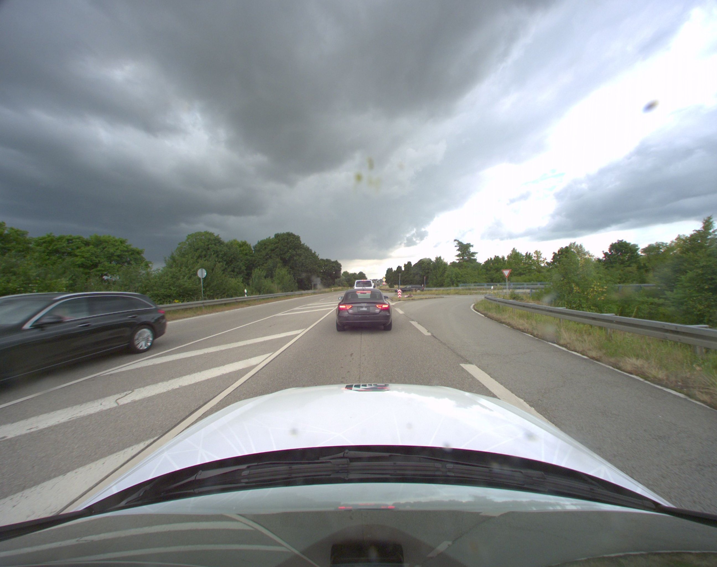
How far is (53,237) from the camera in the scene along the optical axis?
3208 centimetres

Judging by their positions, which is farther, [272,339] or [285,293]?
[285,293]

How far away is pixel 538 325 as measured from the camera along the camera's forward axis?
837cm

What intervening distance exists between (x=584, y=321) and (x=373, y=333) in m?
5.57

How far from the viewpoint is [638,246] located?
158ft

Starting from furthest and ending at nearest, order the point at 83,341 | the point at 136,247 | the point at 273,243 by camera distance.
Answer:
the point at 273,243
the point at 136,247
the point at 83,341

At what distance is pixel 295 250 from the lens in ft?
168

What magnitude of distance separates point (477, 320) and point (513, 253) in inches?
2868

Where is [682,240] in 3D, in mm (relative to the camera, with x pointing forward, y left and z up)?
(25044, -29798, 3798)

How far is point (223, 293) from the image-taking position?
1991cm

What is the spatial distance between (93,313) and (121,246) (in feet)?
126

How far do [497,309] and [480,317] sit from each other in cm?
276

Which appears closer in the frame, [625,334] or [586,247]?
[625,334]

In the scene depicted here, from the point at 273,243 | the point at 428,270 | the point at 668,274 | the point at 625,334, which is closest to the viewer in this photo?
the point at 625,334

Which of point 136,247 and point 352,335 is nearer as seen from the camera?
point 352,335

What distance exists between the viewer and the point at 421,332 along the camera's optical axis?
8394 mm

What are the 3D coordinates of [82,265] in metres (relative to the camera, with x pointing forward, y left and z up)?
(31.20, 32.71, 1.83)

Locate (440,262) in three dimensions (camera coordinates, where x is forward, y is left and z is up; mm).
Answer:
(67499, -19326, 4771)

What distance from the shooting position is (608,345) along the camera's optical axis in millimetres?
5675

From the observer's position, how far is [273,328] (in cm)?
956

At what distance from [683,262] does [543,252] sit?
43824mm

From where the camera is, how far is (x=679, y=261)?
83.1ft

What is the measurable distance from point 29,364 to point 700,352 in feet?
36.4
